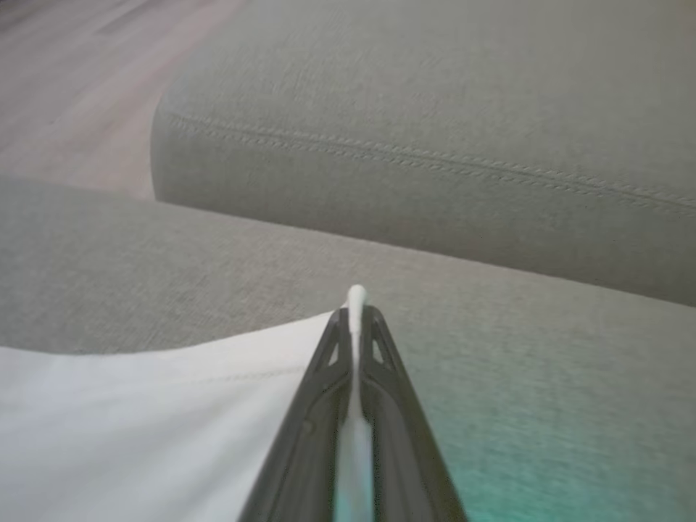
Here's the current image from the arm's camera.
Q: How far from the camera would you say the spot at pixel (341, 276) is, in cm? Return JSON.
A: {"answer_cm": 12.7}
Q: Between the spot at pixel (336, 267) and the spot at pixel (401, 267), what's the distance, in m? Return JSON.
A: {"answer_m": 0.024}
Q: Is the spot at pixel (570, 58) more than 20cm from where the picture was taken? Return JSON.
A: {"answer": true}
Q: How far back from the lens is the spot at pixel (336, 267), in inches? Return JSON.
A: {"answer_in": 5.1}
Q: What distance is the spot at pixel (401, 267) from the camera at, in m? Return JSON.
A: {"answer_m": 0.129}
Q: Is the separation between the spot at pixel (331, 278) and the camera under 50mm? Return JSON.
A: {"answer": false}
